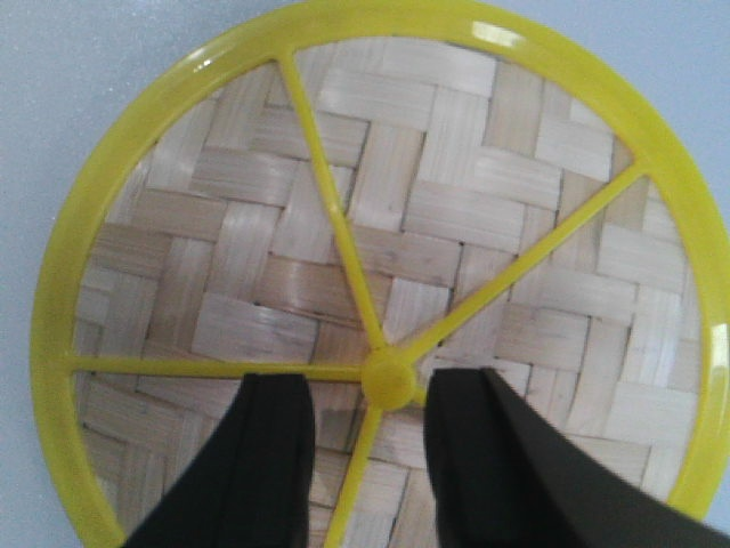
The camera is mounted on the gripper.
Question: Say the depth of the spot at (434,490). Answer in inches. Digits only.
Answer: 4.1

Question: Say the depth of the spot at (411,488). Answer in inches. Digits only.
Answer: 6.2

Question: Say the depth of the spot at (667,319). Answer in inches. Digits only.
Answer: 6.6

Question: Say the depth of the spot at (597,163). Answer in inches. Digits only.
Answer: 6.6

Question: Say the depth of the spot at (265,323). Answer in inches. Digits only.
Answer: 6.2

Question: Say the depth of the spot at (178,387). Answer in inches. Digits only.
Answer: 6.4

